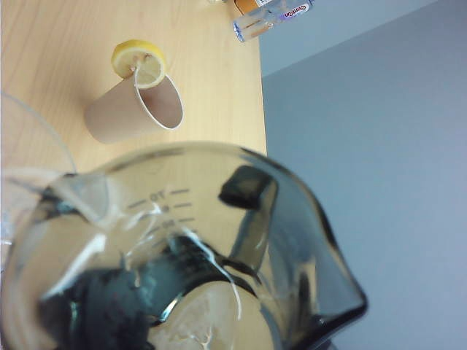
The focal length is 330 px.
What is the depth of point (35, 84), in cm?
34.3
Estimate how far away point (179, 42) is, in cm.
62.7
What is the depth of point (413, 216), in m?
1.673
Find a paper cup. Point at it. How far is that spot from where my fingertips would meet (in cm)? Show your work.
Where the fingertips would meet: at (206, 303), depth ≈ 9.6 cm
Paper cup: at (127, 112), depth ≈ 35.0 cm
Forward = object depth - fingertip depth = 35.0 - 9.6 = 25.4 cm
Right of the fingertips ≈ -10.7 cm
Down from the fingertips ≈ -10.2 cm
Distance = √(forward² + right² + down²) = √(25.4² + (-10.7)² + (-10.2)²) = 29.4 cm
